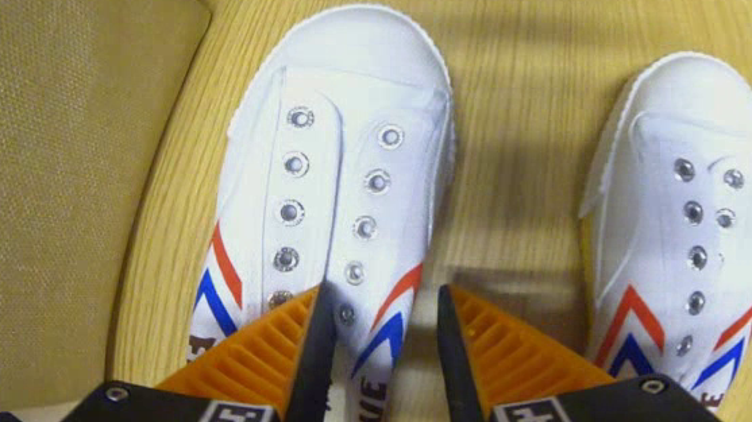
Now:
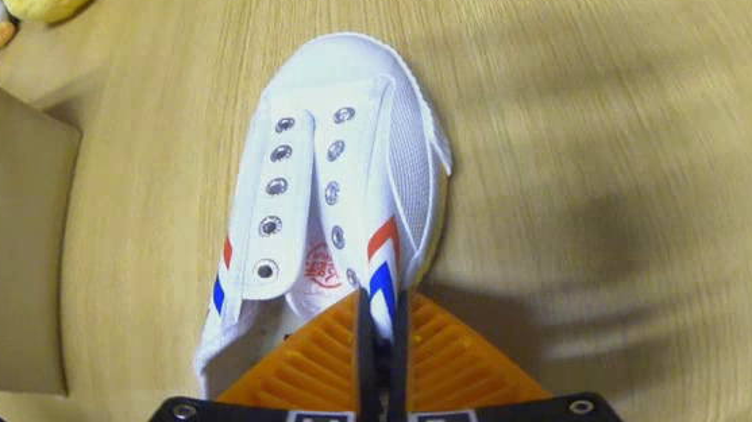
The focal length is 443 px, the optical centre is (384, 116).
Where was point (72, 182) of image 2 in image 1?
[171, 90]
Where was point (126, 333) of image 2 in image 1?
hidden
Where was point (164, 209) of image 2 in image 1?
hidden
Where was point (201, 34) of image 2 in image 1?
out of view
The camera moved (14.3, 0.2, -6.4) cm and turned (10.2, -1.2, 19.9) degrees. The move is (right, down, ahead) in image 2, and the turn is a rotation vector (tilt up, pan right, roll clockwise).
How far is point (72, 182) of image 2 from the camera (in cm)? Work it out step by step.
Match in image 1: (171, 90)
Lens distortion: too large to triangulate
Depth by eye ≈ 28.2 cm
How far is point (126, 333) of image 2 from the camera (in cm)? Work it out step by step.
Match in image 1: hidden, so can't triangulate
Depth by eye ≈ 20.3 cm
